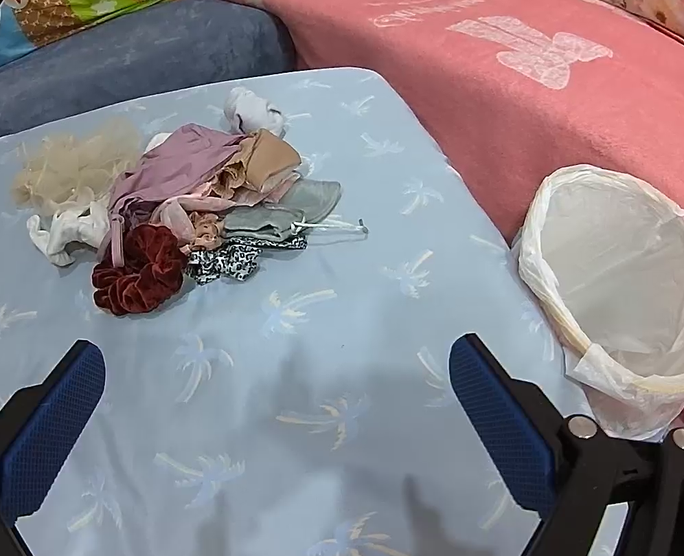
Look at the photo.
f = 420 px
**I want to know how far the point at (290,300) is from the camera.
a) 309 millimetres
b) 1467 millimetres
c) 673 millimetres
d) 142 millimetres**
a

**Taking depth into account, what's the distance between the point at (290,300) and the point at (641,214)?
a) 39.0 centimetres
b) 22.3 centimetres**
a

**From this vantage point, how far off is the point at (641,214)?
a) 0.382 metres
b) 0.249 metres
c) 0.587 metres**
a

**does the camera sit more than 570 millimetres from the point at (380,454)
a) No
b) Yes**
a

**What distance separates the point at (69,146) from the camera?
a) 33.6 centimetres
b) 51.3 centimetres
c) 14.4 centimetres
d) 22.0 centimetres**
a

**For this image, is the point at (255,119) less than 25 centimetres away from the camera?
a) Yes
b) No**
b

